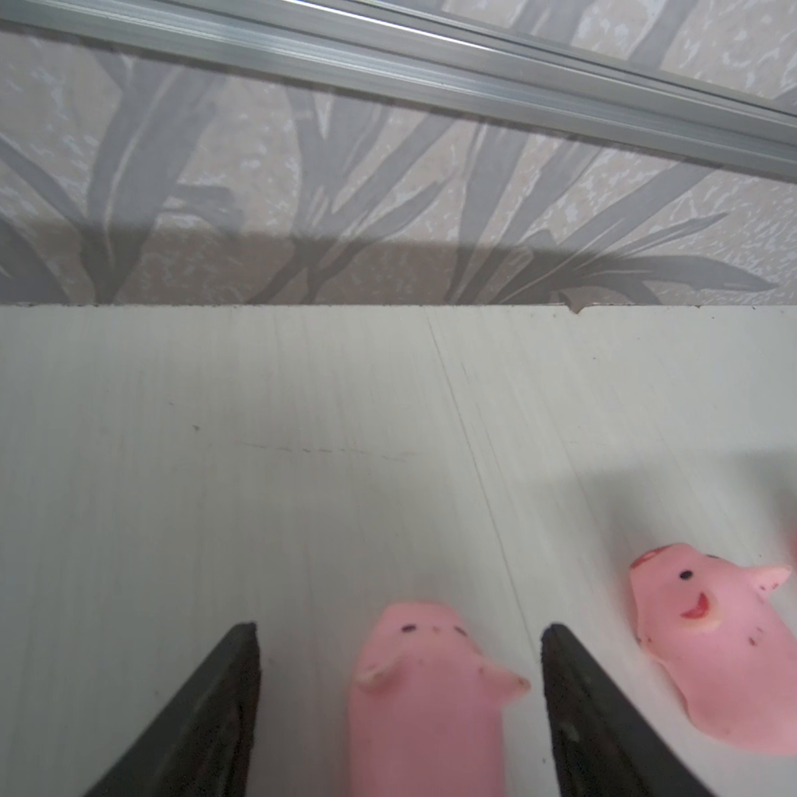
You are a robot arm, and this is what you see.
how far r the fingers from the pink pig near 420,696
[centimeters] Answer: About 1.3 centimetres.
